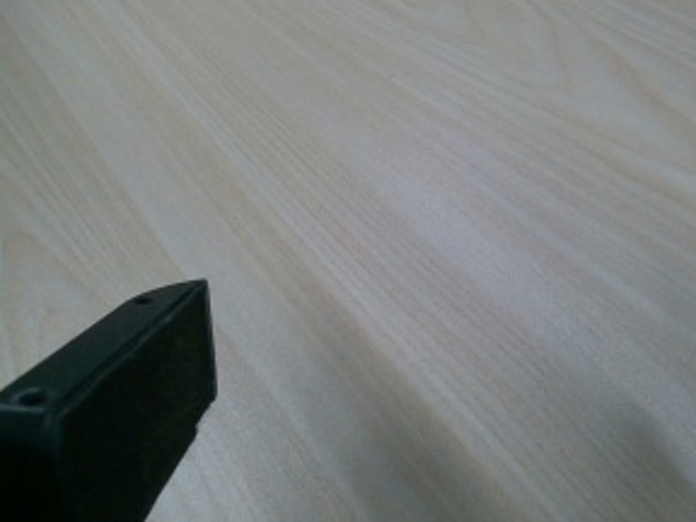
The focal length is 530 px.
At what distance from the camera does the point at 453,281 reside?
13.8 cm

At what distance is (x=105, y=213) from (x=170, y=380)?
116 mm

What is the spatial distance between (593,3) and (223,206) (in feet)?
0.483

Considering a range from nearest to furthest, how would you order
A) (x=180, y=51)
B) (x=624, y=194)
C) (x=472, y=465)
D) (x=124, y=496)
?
(x=124, y=496)
(x=472, y=465)
(x=624, y=194)
(x=180, y=51)

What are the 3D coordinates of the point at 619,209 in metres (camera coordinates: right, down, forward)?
(0.075, -0.014, 0.137)

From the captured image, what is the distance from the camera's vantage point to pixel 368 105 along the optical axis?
17.7cm

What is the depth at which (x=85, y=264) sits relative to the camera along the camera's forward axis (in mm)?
170

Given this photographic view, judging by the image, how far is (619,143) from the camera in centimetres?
14.7

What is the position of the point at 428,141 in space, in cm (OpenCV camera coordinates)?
(2.6, -3.8, 16.3)

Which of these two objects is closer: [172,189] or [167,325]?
[167,325]

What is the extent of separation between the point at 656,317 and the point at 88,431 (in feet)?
0.391

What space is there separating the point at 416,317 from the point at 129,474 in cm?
8.0

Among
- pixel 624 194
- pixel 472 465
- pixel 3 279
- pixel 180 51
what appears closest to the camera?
pixel 472 465

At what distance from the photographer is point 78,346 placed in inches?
2.86

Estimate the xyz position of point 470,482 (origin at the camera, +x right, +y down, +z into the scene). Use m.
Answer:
(0.027, 0.049, 0.113)

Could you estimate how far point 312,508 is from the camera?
0.391ft

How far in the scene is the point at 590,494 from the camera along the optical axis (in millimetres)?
106

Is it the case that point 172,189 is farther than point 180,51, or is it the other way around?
point 180,51

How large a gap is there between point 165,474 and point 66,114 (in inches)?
6.85

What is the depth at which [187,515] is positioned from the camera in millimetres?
125

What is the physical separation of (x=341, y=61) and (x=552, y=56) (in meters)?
0.074

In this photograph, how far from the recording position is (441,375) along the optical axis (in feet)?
0.416

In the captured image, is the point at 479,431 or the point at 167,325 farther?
the point at 479,431
